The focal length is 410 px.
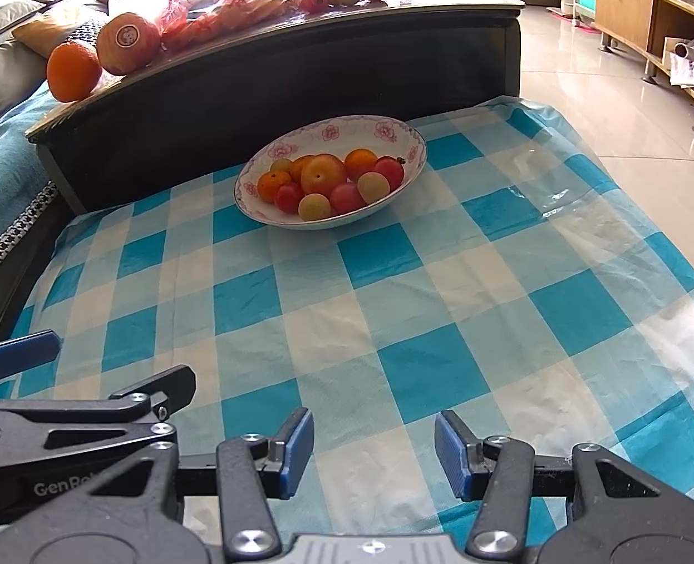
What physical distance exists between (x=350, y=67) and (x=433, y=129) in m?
0.114

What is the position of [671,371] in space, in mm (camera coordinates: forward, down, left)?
(195, 50, -200)

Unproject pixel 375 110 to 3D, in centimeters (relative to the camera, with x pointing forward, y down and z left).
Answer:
(44.7, -19.7, -3.0)

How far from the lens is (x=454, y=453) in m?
0.100

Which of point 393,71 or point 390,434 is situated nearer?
point 390,434

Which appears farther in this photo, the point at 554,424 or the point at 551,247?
the point at 551,247

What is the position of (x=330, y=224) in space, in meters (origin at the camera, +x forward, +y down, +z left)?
(0.321, -0.044, 0.013)

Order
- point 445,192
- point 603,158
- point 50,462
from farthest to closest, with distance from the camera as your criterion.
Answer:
point 603,158
point 445,192
point 50,462

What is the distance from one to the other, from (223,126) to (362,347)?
12.59 inches

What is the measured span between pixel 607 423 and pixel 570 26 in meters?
2.353

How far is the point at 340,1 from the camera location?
399mm

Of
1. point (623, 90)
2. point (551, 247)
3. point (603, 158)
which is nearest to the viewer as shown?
point (551, 247)

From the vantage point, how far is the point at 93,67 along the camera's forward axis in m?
0.398

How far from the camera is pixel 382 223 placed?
0.347 metres

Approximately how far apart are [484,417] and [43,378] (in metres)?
0.372

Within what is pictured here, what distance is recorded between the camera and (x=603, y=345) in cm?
22.4

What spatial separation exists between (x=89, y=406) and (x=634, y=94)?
1.571 metres

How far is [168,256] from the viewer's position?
0.382 metres

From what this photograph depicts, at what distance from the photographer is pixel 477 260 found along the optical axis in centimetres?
29.6

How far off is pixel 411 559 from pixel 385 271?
26.4 cm

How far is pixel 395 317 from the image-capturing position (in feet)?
0.921

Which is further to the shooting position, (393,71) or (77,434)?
(393,71)

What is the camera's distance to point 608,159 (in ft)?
2.689
